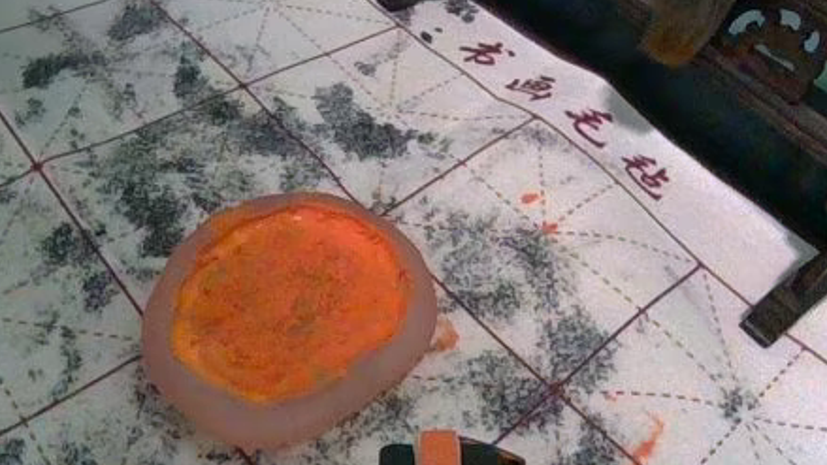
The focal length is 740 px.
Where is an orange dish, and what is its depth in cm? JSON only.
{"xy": [291, 309], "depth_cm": 26.0}
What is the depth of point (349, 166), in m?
0.33
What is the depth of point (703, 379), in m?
0.27
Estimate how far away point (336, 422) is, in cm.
24.2
